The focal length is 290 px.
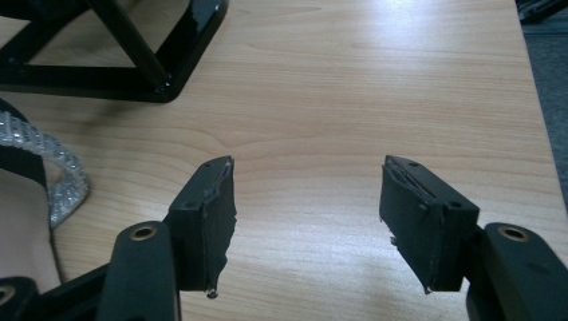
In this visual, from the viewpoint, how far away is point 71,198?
0.668 ft

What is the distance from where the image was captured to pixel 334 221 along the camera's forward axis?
6.52 inches

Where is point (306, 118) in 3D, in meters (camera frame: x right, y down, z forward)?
(0.016, -0.030, 0.207)

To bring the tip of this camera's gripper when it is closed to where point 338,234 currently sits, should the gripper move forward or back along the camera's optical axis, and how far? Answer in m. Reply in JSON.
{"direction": "forward", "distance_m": 0.049}

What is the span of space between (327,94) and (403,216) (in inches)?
5.67

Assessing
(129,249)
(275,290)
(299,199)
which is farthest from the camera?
(299,199)

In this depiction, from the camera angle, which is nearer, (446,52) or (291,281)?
(291,281)

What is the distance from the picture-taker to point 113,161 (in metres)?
0.224

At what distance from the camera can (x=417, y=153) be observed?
0.177m

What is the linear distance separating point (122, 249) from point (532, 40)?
4.516 ft

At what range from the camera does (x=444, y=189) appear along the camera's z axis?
0.256 ft

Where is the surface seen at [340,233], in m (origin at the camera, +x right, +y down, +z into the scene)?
(0.032, 0.041, 0.161)

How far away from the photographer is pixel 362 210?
0.543 ft

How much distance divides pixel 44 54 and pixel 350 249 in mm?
398

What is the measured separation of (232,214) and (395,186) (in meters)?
0.052

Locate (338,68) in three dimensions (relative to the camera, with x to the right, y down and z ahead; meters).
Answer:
(0.043, -0.071, 0.226)

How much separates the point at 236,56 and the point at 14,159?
17.9 centimetres

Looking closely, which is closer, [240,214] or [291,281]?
[291,281]

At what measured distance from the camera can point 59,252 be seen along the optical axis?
0.627ft

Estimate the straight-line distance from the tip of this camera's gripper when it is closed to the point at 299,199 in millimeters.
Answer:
66

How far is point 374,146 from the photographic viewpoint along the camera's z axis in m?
0.185

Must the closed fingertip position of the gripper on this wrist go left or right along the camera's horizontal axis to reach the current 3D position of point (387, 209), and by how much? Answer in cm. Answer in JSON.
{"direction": "right", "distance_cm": 2.6}

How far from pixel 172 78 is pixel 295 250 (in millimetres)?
176

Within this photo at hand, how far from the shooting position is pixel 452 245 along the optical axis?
0.071 meters

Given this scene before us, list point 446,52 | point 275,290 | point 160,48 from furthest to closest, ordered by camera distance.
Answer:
point 160,48, point 446,52, point 275,290

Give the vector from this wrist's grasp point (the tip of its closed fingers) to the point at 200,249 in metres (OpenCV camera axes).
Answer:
(-0.029, 0.015, -0.041)

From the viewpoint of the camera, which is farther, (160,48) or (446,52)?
(160,48)
